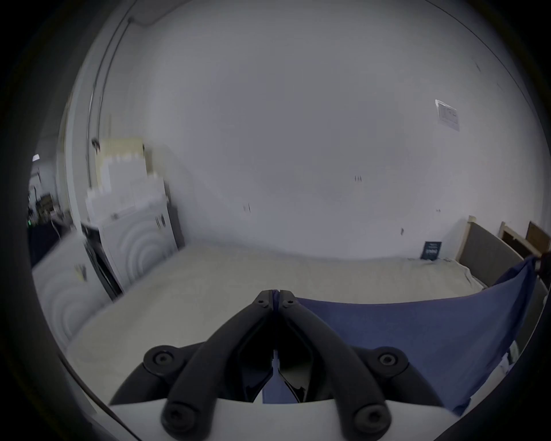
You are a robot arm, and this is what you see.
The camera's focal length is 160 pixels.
**Question:** How far is the point at x=381, y=159 from where the picture was taken (m)?
**Answer:** 0.706

**Question:** How far is the point at x=224, y=304 away from the point at x=369, y=228 (m)?
**Answer:** 0.845

**Question:** What's the range from the camera to the point at x=157, y=165 (m)?
**Answer:** 1.033

**Question:** Give me the range from the camera to the point at x=224, y=304. In m, please.
**Answer:** 0.580

**Question:** The point at x=193, y=332 is it farther from camera than the point at x=369, y=228?
**Answer:** no

**Question:** Can you estimate how far the point at x=157, y=165 is from the point at x=152, y=135 (m)?
**Answer:** 0.263

**Question:** What's the camera's distance to the point at x=152, y=135 (m)?
**Answer:** 0.946

**Question:** how far away is the point at x=188, y=168 from the camera in this shot
In m, please.
**Answer:** 0.978

